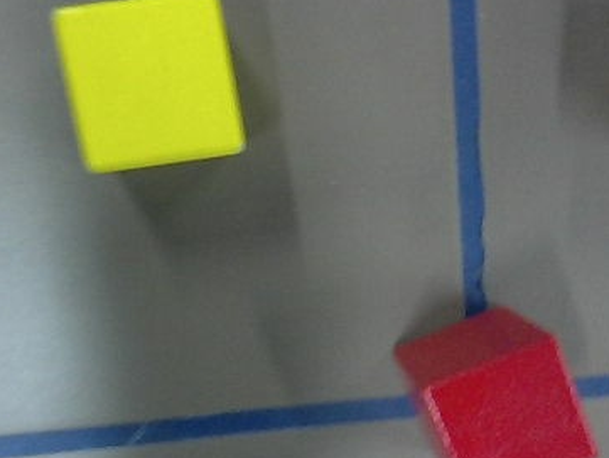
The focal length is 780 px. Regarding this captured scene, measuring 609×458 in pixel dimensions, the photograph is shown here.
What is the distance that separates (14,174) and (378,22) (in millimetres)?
143

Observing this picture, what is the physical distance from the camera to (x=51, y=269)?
0.29 meters

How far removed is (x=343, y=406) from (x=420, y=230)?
76 mm

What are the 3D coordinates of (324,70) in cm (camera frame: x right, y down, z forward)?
(0.7, -5.7, 28.7)

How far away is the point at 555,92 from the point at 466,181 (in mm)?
46

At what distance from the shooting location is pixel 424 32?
0.29 metres

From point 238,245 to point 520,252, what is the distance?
109 mm

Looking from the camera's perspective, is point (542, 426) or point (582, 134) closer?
point (542, 426)

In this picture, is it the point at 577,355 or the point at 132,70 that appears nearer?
the point at 132,70

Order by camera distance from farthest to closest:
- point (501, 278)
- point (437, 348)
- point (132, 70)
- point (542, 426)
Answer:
point (501, 278)
point (437, 348)
point (542, 426)
point (132, 70)

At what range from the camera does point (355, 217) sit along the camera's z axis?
0.977 ft

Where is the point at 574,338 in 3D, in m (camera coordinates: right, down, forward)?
(0.107, 0.044, 0.316)

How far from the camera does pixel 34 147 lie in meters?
0.28

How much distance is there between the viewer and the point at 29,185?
0.925ft

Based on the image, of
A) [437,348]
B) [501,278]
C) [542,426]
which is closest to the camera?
[542,426]

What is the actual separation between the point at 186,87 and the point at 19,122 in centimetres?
8.0

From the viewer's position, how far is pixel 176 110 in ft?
0.77

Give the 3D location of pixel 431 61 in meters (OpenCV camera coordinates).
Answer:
(0.046, -0.061, 0.291)

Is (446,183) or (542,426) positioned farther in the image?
(446,183)

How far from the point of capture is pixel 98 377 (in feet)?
0.97

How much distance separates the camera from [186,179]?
288mm

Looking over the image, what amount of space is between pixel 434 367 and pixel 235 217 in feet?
0.30

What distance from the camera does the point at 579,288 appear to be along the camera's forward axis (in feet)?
1.03
